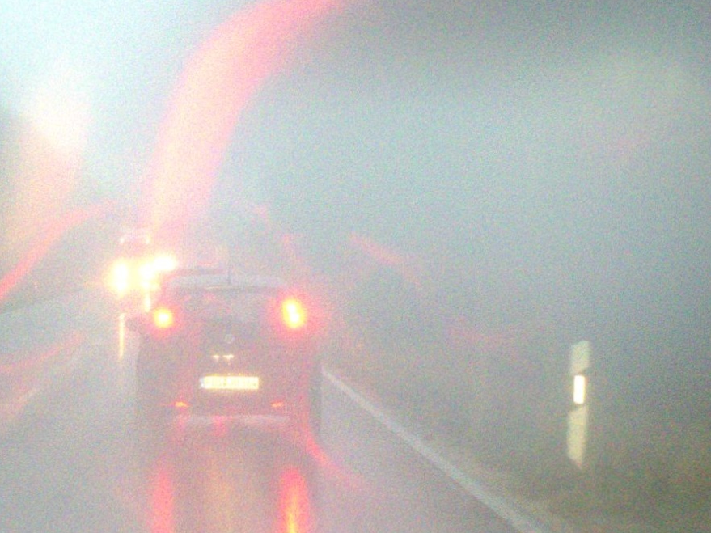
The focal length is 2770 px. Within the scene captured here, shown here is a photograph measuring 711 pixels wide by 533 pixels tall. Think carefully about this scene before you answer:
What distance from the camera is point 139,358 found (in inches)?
931

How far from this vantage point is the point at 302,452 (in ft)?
77.9

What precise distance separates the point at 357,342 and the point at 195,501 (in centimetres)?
195

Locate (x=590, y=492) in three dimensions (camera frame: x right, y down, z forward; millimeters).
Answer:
(1601, 1526, 18953)

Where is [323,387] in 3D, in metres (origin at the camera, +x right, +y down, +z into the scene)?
(-0.28, 1.03, 23.82)

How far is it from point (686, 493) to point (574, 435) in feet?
2.84

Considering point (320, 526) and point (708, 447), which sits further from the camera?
point (320, 526)

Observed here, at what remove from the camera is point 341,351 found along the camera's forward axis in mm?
23921

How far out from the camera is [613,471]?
1897 cm

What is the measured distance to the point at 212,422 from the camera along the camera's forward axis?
78.1 feet

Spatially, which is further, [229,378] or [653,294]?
[229,378]

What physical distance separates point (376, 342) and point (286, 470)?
4.38 ft

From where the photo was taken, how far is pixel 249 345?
2374 cm

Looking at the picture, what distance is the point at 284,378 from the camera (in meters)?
23.8

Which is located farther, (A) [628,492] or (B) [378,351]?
(B) [378,351]

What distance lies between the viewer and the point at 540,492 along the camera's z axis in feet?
62.1

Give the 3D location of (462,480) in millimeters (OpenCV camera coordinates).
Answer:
(736, 1466, 19117)

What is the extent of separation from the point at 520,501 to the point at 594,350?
1165 mm

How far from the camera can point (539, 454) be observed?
19.0 meters

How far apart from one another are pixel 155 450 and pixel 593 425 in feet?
18.5

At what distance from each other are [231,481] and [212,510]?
0.30m
